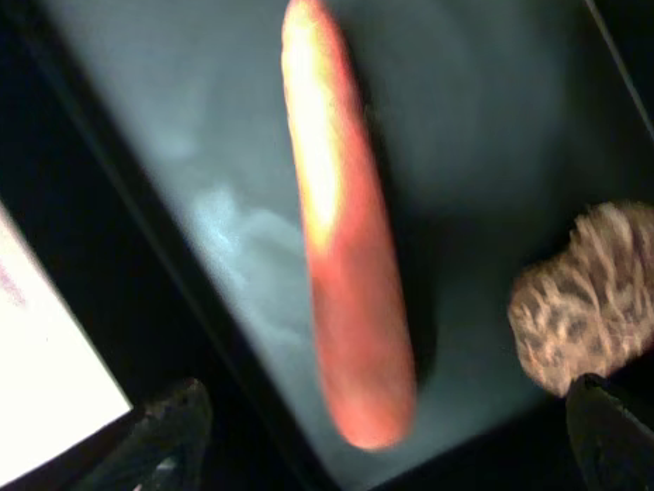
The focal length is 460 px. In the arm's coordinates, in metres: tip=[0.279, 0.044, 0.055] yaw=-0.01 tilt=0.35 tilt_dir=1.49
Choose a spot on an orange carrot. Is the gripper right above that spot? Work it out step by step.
Orange carrot: at (364, 356)
Where the gripper would land: (381, 331)
Error right in the image ≈ -0.005 m
Error up in the image ≈ -0.007 m
Image right, in the arm's axes = (cos(yaw), sin(yaw)) = (cos(-0.01), sin(-0.01)) = (1.000, -0.010)
Image up, in the arm's axes = (-sin(yaw), cos(yaw)) = (0.010, 1.000)
Move = error right × image right + error up × image up = -0.005 × (1.000, -0.010) + (-0.007) × (0.010, 1.000) = (-0.005, -0.007) m
Target = tip + move = (0.279, 0.044) + (-0.005, -0.007) = (0.274, 0.037) m
Length of the move = √((-0.005)² + (-0.007)²) = 0.009 m
Lined up (within 0.02 m)? 0.009 < 0.02, so yes
